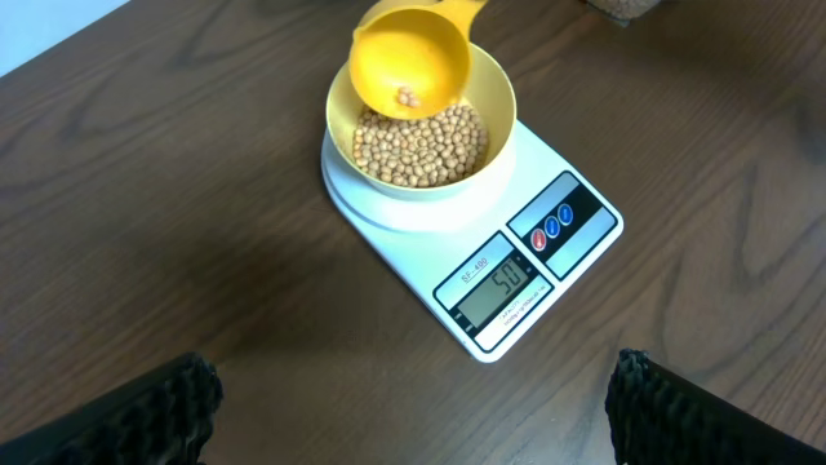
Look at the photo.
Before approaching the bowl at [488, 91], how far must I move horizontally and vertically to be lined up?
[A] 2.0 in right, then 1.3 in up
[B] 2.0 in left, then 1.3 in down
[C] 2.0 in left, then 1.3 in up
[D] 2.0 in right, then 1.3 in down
[A] 2.0 in right, then 1.3 in up
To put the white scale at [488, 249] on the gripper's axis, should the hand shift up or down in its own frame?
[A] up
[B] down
[B] down
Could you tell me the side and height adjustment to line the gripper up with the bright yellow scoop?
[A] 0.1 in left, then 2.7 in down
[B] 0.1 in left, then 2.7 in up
[B] 0.1 in left, then 2.7 in up
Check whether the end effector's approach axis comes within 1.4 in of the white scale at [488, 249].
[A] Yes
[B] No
[B] No
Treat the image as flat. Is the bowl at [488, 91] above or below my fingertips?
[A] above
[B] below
[A] above
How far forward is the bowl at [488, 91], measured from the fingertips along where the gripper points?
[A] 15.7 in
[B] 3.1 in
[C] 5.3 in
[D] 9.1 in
[D] 9.1 in
